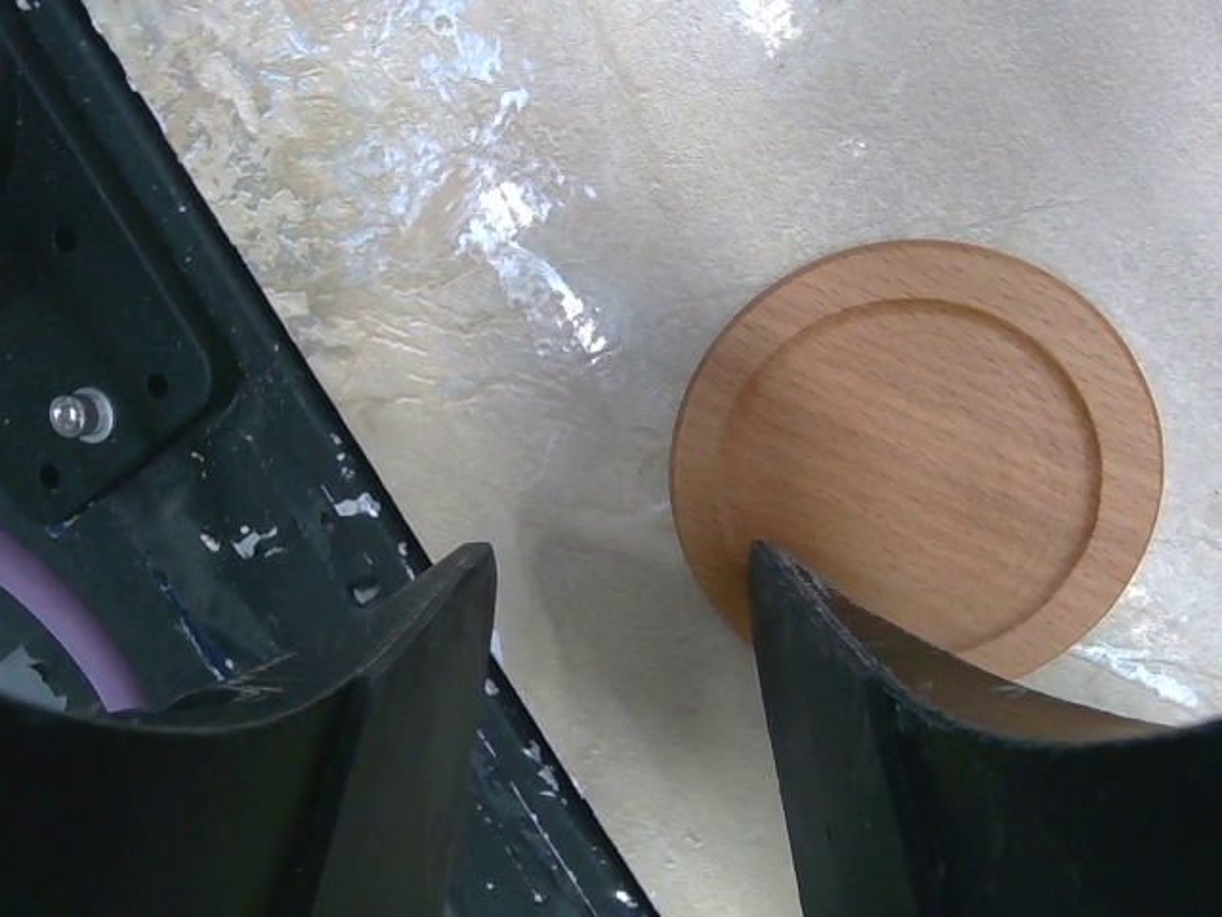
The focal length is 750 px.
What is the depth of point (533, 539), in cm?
16.9
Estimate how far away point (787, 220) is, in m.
0.148
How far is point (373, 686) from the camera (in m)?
0.080
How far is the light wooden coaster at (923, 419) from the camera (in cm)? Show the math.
Real size ≈ 8.8 cm
Opposite edges: (680, 411), (1159, 489)
Size in the image = √((1159 − 680)² + (489 − 411)²) = 485 px
Distance from the camera = focal length × real size / size in the image = 750 × 8.8 / 485 = 13.6 cm
